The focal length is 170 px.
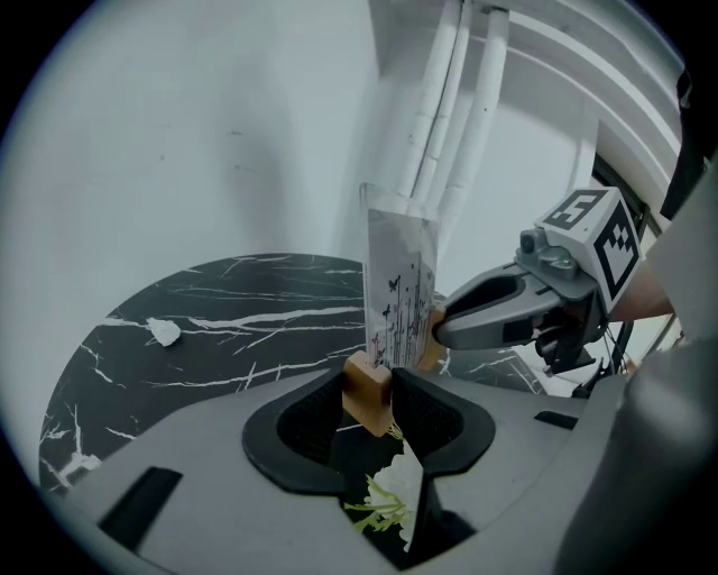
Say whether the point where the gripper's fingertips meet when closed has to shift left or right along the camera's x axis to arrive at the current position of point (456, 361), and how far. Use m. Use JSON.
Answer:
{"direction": "right", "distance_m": 0.143}

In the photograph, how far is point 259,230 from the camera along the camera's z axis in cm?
41.3

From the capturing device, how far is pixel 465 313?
122 millimetres

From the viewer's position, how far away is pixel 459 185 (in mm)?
459

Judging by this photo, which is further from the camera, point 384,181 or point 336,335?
point 384,181

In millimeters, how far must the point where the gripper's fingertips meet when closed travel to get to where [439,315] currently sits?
70

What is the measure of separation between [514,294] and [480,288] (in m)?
0.044

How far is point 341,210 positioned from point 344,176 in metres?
0.154

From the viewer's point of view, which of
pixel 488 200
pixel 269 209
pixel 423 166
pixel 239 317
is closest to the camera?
pixel 239 317

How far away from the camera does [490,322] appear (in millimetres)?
101

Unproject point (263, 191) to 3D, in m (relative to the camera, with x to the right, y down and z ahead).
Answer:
(-0.254, -0.250, 0.369)

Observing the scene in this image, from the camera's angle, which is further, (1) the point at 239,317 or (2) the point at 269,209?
(2) the point at 269,209

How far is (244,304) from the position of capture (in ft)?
0.783

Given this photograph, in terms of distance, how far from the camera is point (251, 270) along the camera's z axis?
0.326m

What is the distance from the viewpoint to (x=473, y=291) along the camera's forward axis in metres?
0.149

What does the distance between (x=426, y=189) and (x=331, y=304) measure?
0.515m

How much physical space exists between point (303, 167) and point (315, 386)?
585 millimetres

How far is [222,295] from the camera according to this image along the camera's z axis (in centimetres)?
24.0

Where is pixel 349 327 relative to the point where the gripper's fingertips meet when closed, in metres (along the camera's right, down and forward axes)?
(-0.026, 0.008, 0.147)

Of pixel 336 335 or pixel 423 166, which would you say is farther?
pixel 423 166

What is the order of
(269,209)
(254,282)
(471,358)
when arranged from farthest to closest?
1. (269,209)
2. (254,282)
3. (471,358)

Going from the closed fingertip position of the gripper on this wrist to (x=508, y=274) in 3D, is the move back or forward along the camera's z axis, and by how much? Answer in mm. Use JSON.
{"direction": "forward", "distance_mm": 22}

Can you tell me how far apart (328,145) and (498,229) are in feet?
2.536

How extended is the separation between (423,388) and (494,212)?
0.834 meters

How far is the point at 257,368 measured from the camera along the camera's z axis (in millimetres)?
163

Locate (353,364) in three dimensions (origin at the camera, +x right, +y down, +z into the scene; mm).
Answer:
(-4, 48, 101)

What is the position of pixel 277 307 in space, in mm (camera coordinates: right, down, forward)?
(-134, 31, 255)
